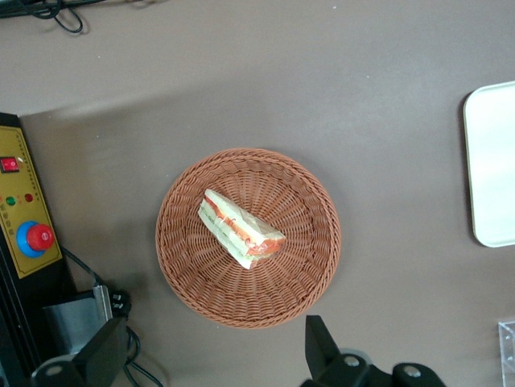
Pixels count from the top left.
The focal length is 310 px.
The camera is 0.531 meters above the tabletop.
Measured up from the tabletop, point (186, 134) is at 0.000 meters.
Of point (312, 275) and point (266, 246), point (266, 246) is higher.
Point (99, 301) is 0.076 meters above the tabletop.
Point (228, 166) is 0.038 meters above the tabletop.
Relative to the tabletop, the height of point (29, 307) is 0.106 meters.
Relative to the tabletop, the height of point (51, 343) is 0.085 meters.
